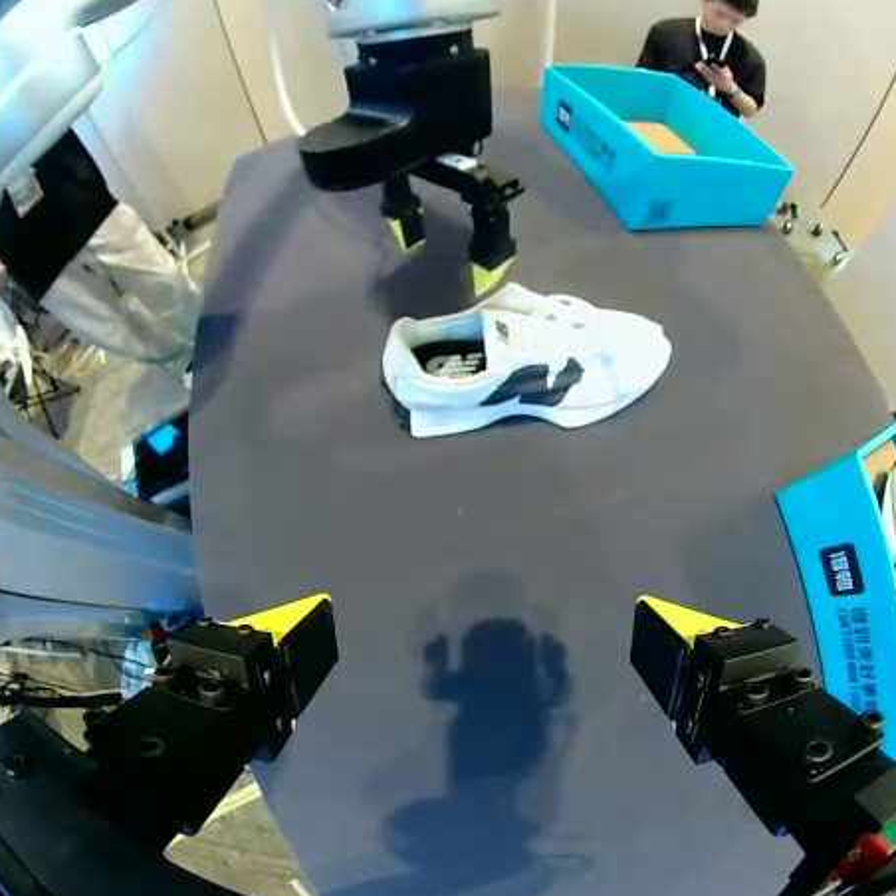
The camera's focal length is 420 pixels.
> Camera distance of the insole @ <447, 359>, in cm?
39.9 cm
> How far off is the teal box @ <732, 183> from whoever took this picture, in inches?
17.3 in
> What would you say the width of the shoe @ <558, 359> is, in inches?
5.0 in
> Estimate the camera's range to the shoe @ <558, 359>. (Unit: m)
0.352 m
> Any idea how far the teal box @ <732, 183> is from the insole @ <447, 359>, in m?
0.505 m
